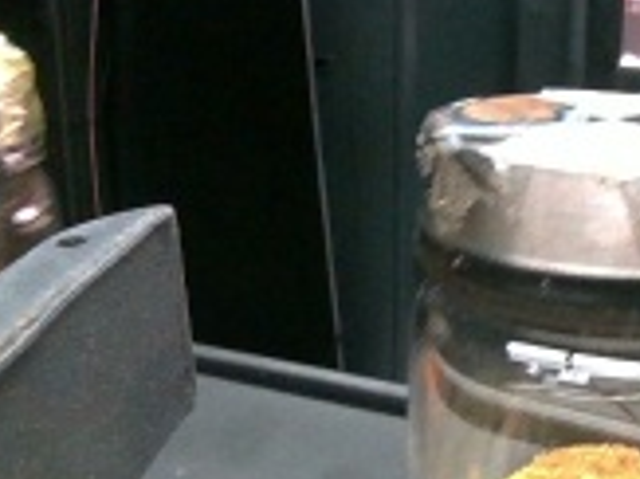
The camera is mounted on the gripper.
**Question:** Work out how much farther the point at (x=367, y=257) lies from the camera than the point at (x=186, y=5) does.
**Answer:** 0.23 m

